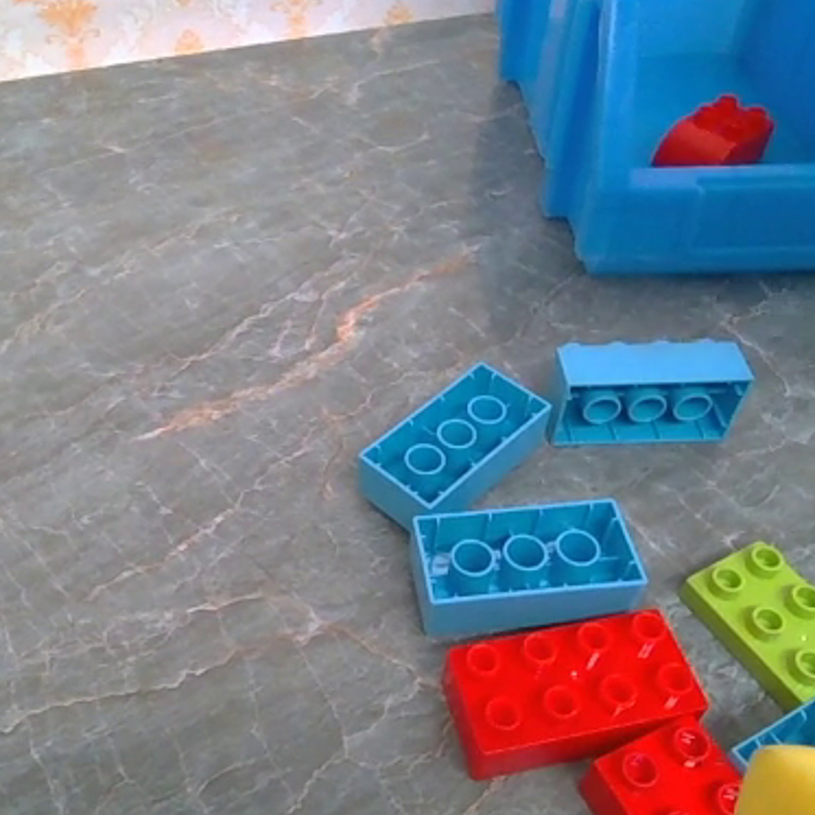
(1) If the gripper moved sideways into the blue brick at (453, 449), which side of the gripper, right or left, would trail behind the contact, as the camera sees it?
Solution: left
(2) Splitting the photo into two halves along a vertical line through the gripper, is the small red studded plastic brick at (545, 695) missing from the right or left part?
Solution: left
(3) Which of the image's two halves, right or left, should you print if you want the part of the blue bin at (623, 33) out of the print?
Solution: left
